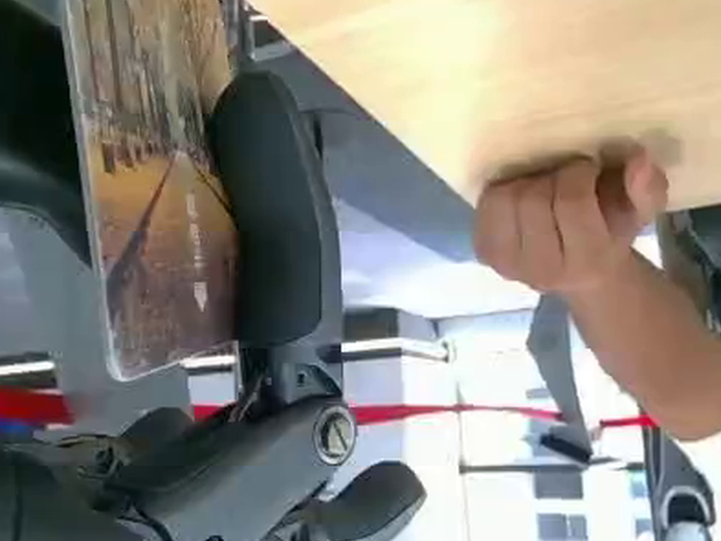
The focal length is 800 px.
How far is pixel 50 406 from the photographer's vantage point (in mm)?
1145

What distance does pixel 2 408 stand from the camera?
104.9 centimetres

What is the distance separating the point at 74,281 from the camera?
4.048ft

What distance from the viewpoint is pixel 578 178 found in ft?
1.56

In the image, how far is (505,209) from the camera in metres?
0.49
